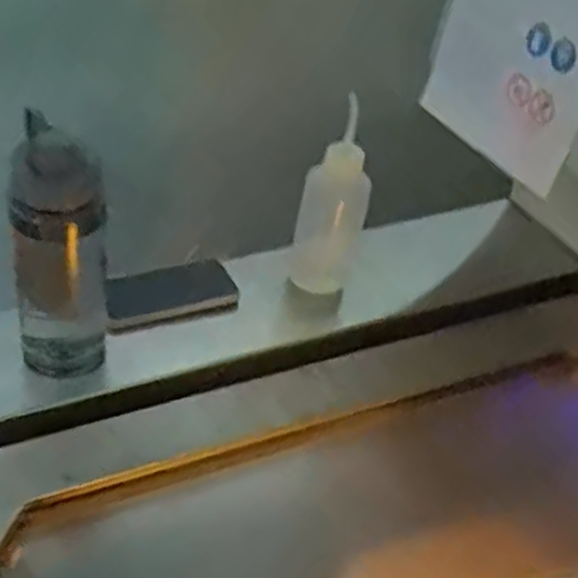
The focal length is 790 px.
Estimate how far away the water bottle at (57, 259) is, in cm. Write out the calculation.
Edges: (44, 116), (44, 377)
Physical size ≈ 25.1 cm
Apparent size = 377 − 116 = 261 px
Distance = focal length × physical size ÷ apparent size = 790 × 25.1 ÷ 261 = 76.0 cm
